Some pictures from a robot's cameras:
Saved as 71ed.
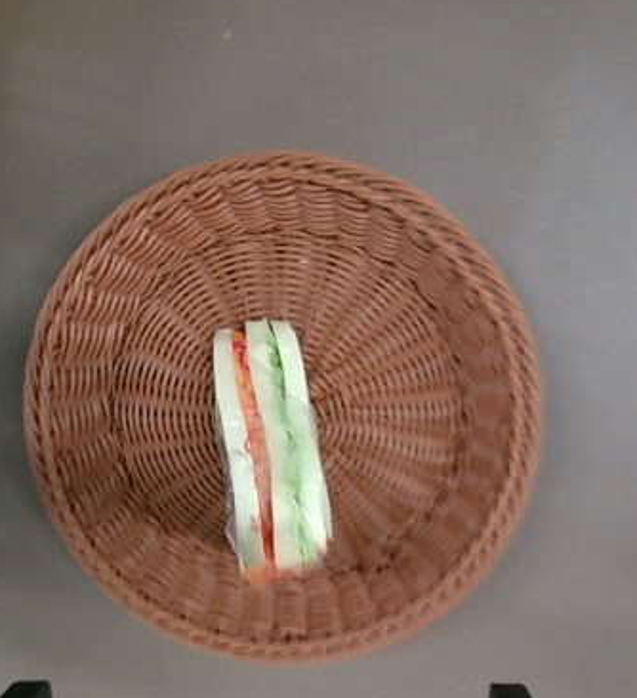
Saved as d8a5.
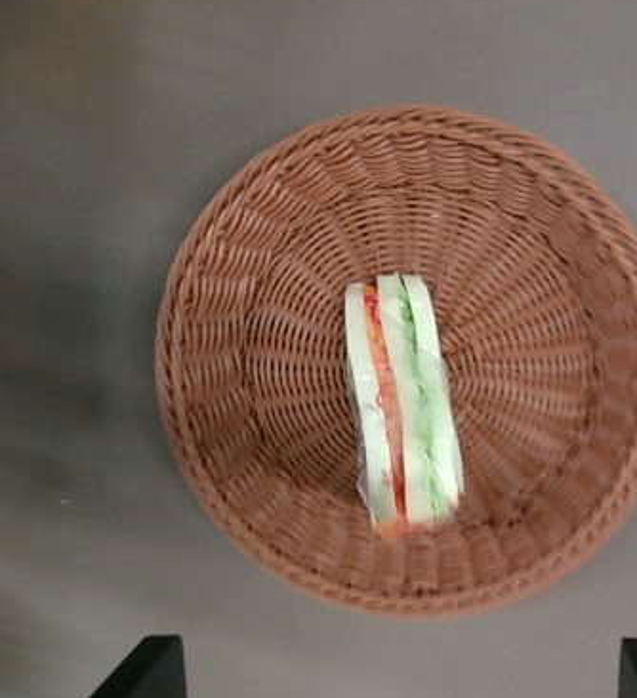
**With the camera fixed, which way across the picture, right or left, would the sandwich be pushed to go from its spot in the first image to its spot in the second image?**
right

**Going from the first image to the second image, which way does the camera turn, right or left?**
left

